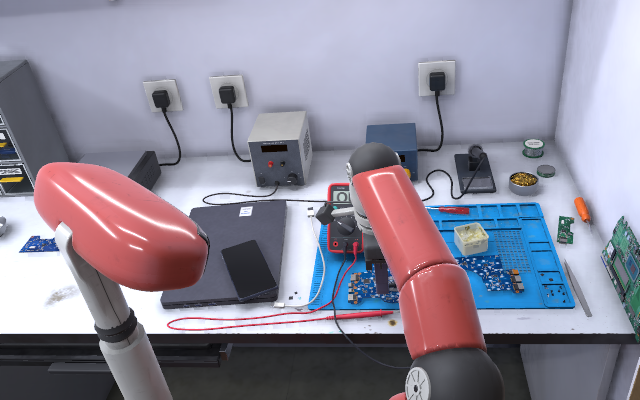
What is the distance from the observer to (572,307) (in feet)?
3.092

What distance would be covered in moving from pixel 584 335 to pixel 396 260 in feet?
1.385

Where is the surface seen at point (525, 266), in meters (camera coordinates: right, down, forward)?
(0.372, 0.120, 1.034)

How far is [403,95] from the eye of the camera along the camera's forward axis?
1.366 meters

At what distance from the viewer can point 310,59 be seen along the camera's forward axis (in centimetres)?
133.8

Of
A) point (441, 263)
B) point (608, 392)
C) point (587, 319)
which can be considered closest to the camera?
point (441, 263)

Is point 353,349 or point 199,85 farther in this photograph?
point 353,349

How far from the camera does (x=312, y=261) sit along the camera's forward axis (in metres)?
1.117

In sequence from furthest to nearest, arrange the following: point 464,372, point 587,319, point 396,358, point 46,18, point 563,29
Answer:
point 396,358
point 46,18
point 563,29
point 587,319
point 464,372

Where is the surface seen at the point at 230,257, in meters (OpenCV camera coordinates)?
(-0.174, 0.112, 1.112)

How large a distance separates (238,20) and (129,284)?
36.62 inches

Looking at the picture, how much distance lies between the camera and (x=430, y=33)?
4.181ft

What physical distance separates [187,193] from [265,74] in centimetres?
34.2

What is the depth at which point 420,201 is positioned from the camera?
0.741m

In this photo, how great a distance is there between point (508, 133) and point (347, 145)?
39.6 cm

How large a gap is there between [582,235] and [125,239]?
35.21 inches

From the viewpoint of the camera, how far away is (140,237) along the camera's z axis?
50.2cm

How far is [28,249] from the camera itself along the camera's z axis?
4.112 feet

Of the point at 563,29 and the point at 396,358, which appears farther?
the point at 396,358

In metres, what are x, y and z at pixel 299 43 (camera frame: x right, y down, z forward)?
(-0.047, -0.361, 1.318)

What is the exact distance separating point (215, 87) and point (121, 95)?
0.824 ft

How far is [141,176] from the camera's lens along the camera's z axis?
53.02 inches

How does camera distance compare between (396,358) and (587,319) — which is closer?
(587,319)
